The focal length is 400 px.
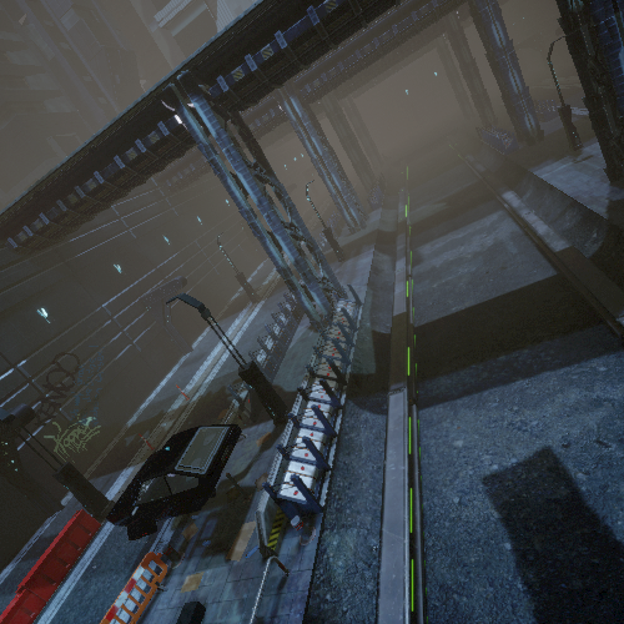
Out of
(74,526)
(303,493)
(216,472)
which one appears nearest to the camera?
(303,493)

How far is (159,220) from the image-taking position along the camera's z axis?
103 feet

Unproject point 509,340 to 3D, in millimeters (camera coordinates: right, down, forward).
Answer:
(6574, 906, 13120)

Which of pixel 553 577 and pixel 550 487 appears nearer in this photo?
pixel 553 577

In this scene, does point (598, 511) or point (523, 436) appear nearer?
point (598, 511)

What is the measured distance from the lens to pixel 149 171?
59.8 feet

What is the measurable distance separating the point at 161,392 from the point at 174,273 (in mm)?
10100

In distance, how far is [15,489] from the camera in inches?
693

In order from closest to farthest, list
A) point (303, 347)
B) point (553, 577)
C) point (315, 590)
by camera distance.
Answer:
point (553, 577), point (315, 590), point (303, 347)

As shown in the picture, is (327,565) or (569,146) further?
(569,146)

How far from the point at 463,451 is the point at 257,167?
45.0 feet

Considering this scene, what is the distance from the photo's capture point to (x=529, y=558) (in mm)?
7718

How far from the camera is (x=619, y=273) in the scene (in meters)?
12.5

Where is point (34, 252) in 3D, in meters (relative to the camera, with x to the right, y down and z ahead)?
(-14.91, -3.24, 21.80)

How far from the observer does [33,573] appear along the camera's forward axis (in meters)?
13.0

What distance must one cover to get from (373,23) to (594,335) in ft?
80.1

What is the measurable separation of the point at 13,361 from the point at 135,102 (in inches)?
521

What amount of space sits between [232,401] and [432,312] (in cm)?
960

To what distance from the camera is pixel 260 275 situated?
38190 millimetres

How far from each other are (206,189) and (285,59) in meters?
26.9

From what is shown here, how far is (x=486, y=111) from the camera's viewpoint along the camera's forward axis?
38.5 m

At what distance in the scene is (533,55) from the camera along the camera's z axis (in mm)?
59225

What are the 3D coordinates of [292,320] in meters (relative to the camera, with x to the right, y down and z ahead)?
(-1.00, 0.38, 21.16)
